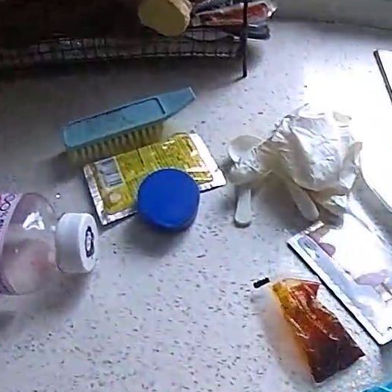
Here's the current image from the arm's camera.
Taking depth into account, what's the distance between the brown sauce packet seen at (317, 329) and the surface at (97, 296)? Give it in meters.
0.144 m.
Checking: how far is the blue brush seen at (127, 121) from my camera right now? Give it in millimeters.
373 mm.
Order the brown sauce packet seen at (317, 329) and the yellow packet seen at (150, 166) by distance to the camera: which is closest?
The brown sauce packet.
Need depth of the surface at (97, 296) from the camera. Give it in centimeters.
29.4 cm.
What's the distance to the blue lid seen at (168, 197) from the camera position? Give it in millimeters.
316 mm.
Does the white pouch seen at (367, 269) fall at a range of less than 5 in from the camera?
No.
